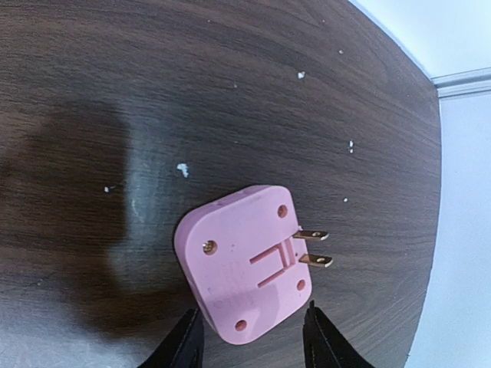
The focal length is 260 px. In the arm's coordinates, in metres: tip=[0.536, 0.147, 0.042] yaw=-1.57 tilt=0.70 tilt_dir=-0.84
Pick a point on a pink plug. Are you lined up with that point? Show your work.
Pink plug: pixel (245, 264)
Where the gripper would land if lowered vertically: (240, 312)
Gap right in the picture ≈ 0.002 m
Gap up in the picture ≈ 0.021 m
Picture right, in the arm's axes = (cos(yaw), sin(yaw)) = (cos(-1.57), sin(-1.57)) = (0.001, -1.000)
Picture up, in the arm's axes = (-sin(yaw), cos(yaw)) = (1.000, 0.001)
Move = gap right × picture right + gap up × picture up = 0.002 × (0.001, -1.000) + 0.021 × (1.000, 0.001) = (0.021, -0.002) m
Goal = tip + move = (0.536, 0.147) + (0.021, -0.002) = (0.557, 0.145) m
Length of the move = √(0.021² + (-0.002)²) = 0.021 m
Lined up (within 0.02 m)? 0.021 ≥ 0.02, so no
